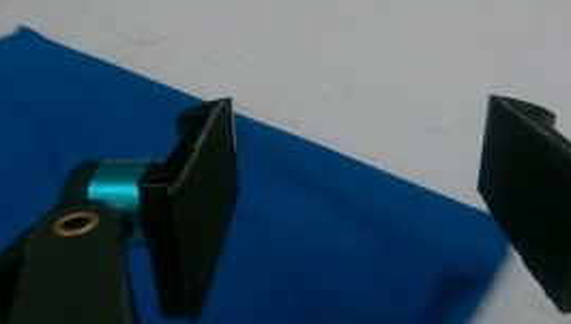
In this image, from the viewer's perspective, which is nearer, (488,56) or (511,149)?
(511,149)

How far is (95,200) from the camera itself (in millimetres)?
80

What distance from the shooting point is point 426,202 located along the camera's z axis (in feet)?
0.628

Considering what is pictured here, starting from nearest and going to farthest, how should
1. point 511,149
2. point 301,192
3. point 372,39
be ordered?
point 511,149, point 301,192, point 372,39

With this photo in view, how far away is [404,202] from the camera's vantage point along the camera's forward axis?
0.632 feet

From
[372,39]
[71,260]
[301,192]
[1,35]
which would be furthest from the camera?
[1,35]

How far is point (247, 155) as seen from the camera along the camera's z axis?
0.229 metres

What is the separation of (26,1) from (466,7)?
1.181 feet

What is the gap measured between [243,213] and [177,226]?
132 mm

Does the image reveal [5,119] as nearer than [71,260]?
No

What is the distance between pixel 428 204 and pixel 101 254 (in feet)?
0.496

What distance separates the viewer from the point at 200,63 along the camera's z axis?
0.300 meters

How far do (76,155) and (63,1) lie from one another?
214 mm

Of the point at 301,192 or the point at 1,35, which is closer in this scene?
the point at 301,192

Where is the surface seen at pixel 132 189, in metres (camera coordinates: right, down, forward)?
(-0.026, 0.005, 0.081)

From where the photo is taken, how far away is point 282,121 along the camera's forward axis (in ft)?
0.823

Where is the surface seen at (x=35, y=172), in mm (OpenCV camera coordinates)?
(-125, 5, 242)

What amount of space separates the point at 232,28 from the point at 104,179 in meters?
0.260

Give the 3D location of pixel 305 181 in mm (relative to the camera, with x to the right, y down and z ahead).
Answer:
(10, 9, 213)

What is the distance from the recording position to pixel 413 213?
0.617 feet

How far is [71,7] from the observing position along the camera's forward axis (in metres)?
0.383

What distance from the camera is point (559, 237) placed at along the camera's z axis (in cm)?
7.8

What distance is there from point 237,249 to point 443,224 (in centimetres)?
8.4
